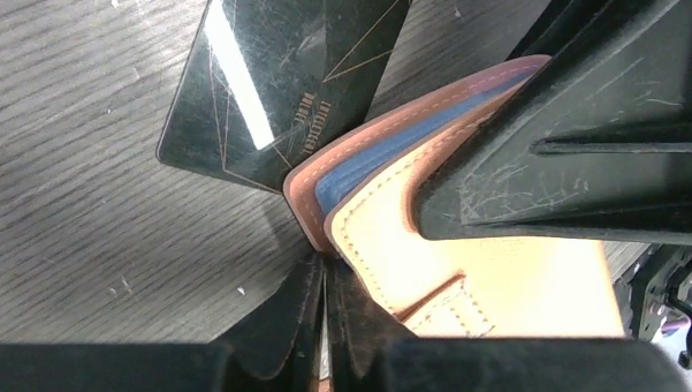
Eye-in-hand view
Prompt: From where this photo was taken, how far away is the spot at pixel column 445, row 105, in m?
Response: 0.129 meters.

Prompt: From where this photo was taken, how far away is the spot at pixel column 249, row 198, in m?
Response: 0.129 meters.

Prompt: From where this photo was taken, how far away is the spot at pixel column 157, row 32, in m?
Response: 0.102 meters.

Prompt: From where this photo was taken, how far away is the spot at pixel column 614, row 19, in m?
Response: 0.109 meters.

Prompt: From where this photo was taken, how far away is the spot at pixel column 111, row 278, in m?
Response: 0.114 meters.

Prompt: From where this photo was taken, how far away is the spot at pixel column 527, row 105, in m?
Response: 0.117 meters.

